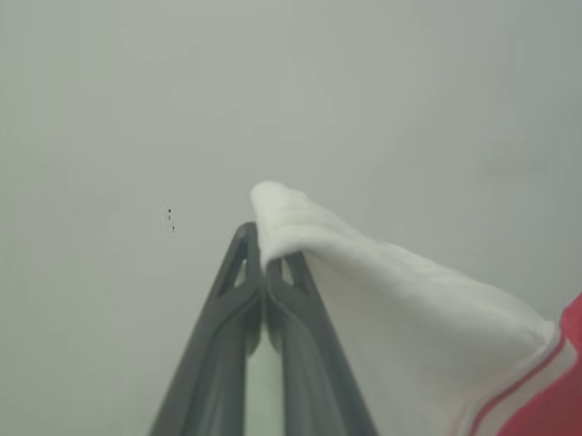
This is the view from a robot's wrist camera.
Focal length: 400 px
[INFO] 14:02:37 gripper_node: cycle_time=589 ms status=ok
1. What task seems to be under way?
Handling a piece of cloth
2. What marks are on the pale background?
A few tiny dark specks
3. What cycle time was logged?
The logged cycle time was 589 ms.
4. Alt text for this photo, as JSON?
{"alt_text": "A dark gripper holding white fabric with red parts against a plain pale grey background"}
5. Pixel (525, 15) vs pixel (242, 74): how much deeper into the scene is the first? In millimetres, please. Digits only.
121
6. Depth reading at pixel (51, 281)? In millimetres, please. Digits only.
524
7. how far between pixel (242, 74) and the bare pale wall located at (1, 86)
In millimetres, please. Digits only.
318
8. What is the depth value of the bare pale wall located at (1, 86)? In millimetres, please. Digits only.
496
